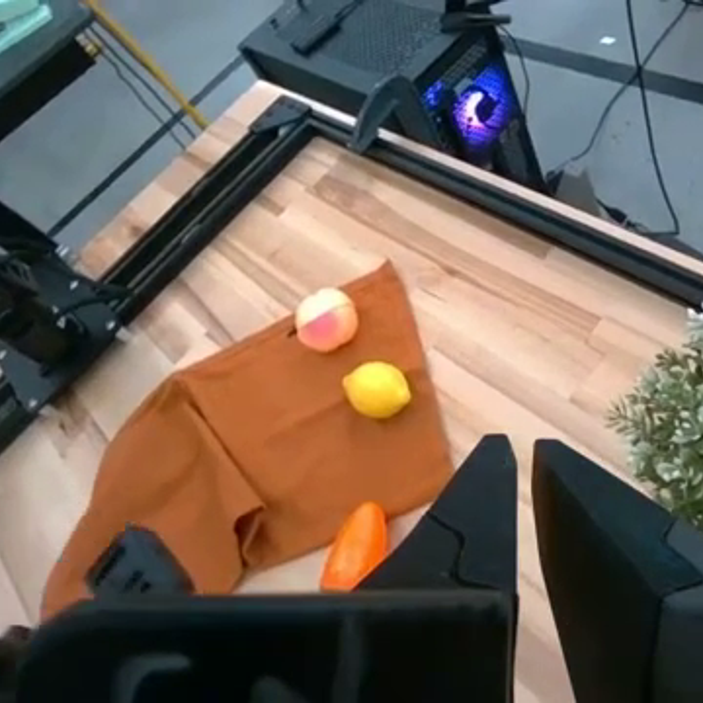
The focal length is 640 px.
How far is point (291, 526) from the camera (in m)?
0.49
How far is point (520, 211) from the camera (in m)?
0.56
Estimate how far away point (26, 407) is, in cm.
63.3
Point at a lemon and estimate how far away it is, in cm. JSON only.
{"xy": [377, 389], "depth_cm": 48.2}
